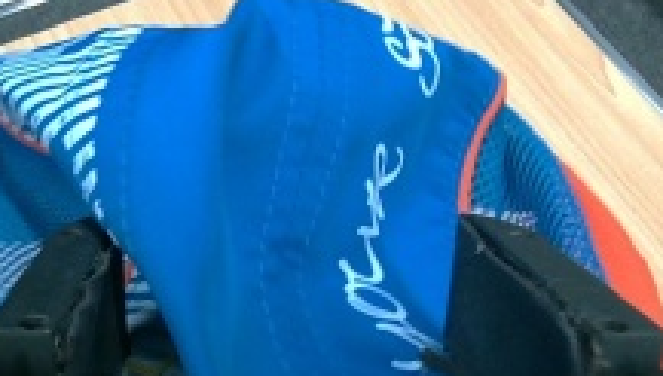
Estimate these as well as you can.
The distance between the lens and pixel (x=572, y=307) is 0.08 meters.
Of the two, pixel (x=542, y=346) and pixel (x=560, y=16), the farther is pixel (x=560, y=16).
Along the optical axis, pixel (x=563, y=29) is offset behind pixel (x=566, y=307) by 0.43 meters.
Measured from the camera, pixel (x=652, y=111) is 0.49 meters away.
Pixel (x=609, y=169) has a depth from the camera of 0.46 meters.
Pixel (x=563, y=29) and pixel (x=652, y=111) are 0.08 meters apart.
